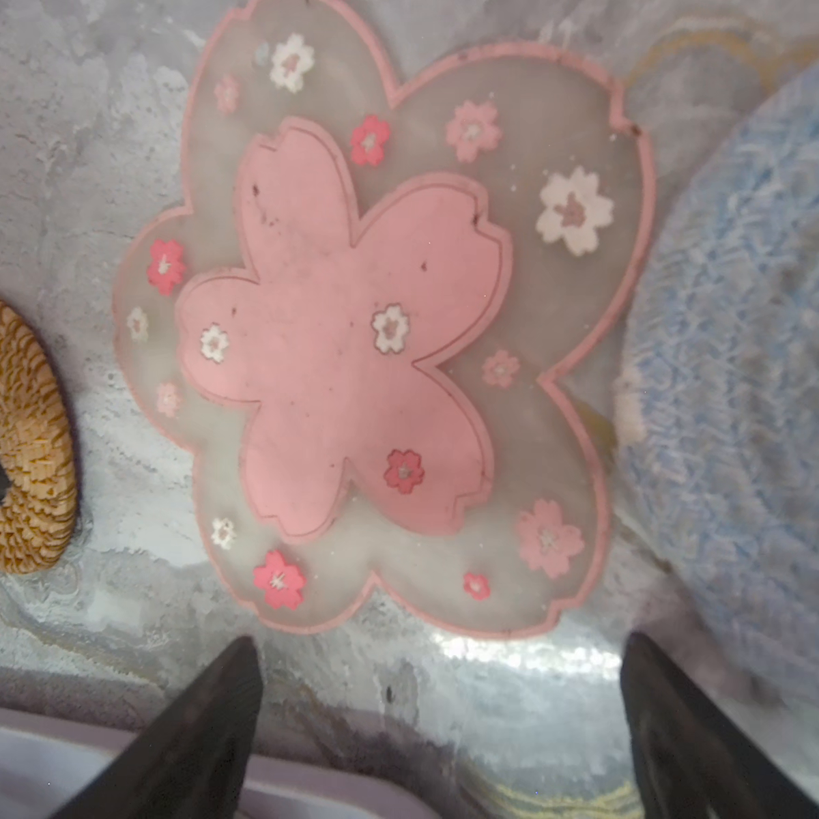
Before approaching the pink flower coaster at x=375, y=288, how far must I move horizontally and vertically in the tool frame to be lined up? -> left 15 mm / up 61 mm
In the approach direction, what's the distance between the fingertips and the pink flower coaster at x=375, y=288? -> 47 mm
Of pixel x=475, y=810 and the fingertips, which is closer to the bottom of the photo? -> pixel x=475, y=810
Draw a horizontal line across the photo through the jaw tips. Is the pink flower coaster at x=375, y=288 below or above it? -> above
